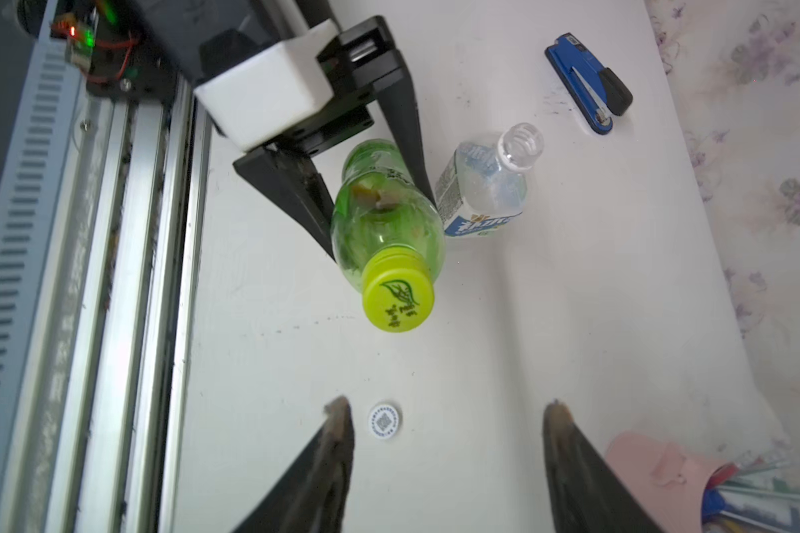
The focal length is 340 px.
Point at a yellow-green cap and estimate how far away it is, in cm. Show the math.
Pixel: (397, 282)
Opposite edges: (362, 290), (432, 287)
Size in pixels = √((432 − 362)² + (290 − 287)²) = 70 px
True size ≈ 2.8 cm
Depth = focal length × true size / size in pixels = 340 × 2.8 / 70 = 13.6 cm
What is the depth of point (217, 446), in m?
0.294
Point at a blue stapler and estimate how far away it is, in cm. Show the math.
Pixel: (597, 89)
Opposite edges: (553, 44), (615, 115)
Size in pixels = √((615 − 553)² + (115 − 44)²) = 94 px
True size ≈ 14.2 cm
Depth = focal length × true size / size in pixels = 340 × 14.2 / 94 = 51.4 cm
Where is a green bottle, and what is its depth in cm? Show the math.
Pixel: (387, 224)
Opposite edges: (338, 263), (435, 208)
Size in pixels = √((435 − 338)² + (263 − 208)²) = 112 px
True size ≈ 5.7 cm
Depth = focal length × true size / size in pixels = 340 × 5.7 / 112 = 17.3 cm
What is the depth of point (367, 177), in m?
0.186
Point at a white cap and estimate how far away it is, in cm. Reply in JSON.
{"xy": [384, 417], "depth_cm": 33.6}
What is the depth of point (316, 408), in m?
0.323
